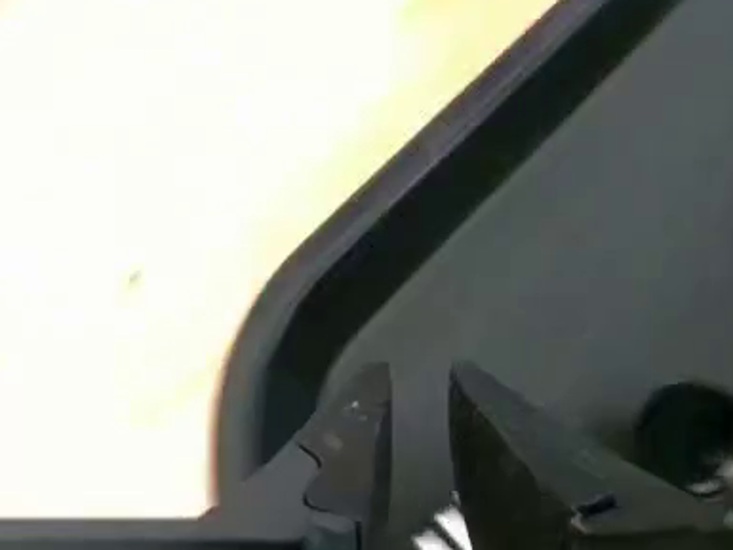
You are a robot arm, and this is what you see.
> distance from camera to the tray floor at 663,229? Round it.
18 cm
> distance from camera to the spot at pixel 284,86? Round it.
20 cm
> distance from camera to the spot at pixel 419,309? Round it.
17 cm
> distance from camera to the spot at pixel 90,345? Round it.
17 cm
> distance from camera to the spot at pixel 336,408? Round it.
9 cm
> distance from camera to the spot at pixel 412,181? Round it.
16 cm
